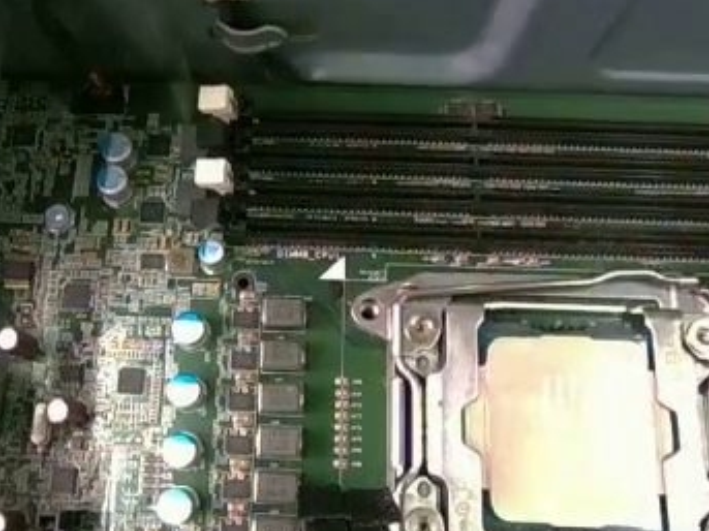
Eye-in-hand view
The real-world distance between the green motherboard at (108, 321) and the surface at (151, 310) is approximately 0.01 m.
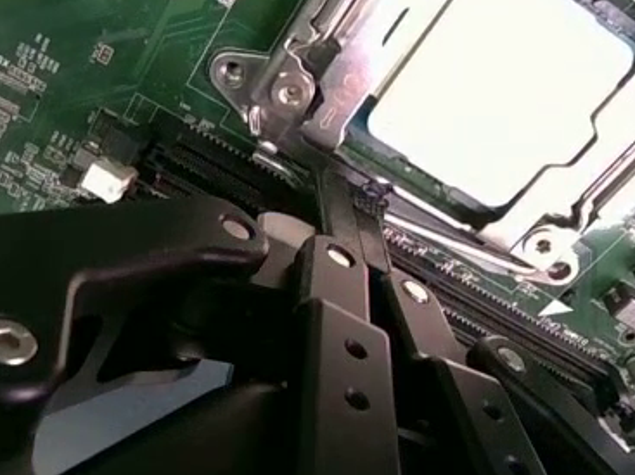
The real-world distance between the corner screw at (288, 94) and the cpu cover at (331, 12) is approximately 0.02 m.
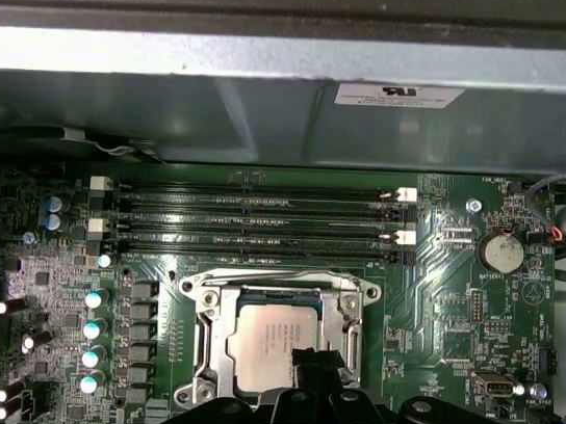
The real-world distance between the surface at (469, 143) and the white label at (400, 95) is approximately 0.06 m.
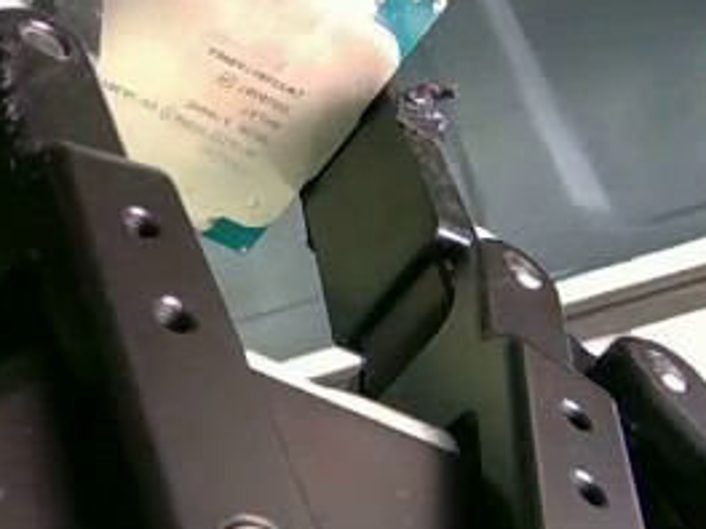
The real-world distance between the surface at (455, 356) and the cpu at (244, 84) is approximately 0.05 m.
